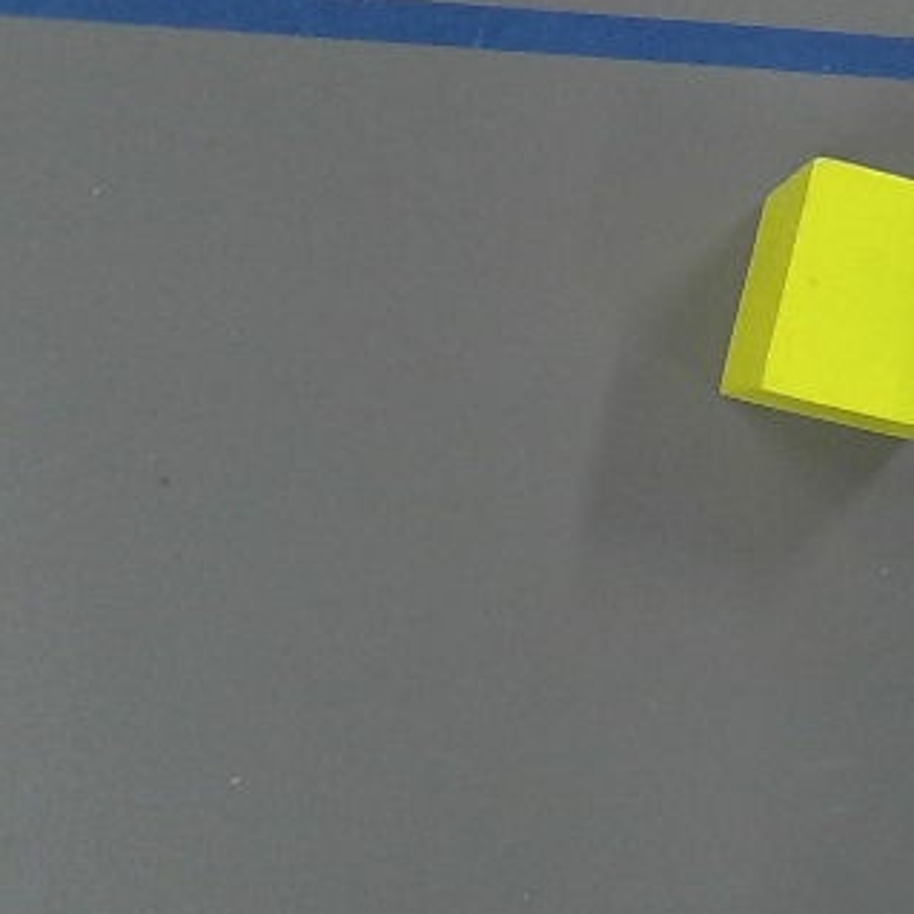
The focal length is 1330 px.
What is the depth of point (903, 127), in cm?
32.2
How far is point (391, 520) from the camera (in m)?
0.315
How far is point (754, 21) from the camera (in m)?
0.317
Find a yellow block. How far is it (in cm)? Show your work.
Position in the image: (883, 279)
Opposite edges: (850, 422), (908, 183)
Size in the image = √((908 - 850)² + (422 - 183)²) = 246 px
Physical size ≈ 5.1 cm
Distance from the camera = focal length · physical size / size in the image = 1330 · 5.1 / 246 = 27.6 cm
